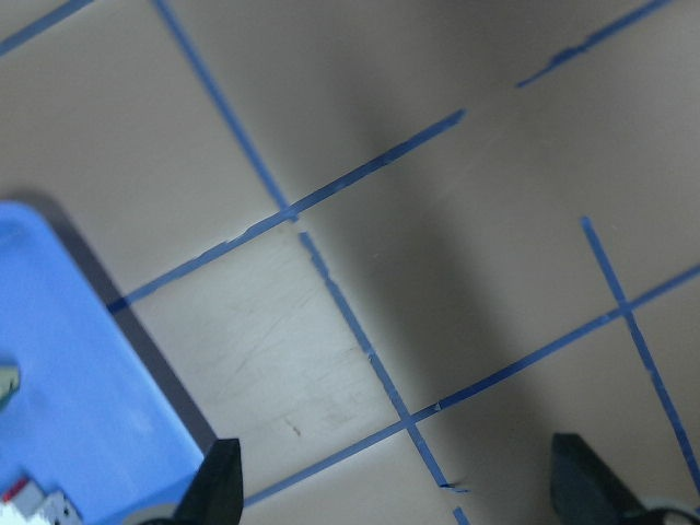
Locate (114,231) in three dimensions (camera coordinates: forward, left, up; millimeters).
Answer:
(458, 215, 30)

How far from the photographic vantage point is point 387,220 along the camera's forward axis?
47.0cm

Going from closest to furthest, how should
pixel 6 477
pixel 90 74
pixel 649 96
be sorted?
pixel 90 74
pixel 649 96
pixel 6 477

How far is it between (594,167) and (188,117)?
371mm

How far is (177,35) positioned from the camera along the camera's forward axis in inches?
17.02

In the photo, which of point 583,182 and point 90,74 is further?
point 583,182

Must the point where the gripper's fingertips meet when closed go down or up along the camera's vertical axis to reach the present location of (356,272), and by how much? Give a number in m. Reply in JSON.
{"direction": "up", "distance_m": 0.050}

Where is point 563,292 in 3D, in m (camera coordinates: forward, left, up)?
(0.491, -0.204, -0.027)

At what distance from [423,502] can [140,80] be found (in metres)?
0.49

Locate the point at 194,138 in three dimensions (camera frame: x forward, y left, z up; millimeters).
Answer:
(448, 140, 111)

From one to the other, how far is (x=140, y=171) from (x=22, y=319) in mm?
178

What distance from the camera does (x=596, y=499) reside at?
4.59 inches

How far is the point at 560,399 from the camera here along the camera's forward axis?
51.1cm

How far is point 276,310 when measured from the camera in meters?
0.48

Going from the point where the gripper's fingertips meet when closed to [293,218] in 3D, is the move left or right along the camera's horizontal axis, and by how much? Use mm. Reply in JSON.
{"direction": "left", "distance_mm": 67}

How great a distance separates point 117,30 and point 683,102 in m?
0.51

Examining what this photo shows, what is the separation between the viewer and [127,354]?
447 millimetres

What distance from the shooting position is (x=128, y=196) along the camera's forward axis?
45.3 cm

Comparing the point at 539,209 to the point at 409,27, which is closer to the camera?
the point at 409,27

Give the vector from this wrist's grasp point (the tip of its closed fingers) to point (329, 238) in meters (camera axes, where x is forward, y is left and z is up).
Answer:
(0.310, 0.034, 0.081)

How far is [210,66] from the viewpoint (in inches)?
17.24

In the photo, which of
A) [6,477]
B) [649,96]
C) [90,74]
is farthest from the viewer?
[6,477]

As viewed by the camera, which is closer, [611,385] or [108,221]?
[108,221]

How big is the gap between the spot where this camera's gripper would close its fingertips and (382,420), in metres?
0.36

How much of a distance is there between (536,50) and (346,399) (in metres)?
0.37

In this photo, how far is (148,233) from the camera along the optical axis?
0.46 meters

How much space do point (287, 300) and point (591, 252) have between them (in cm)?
29.3
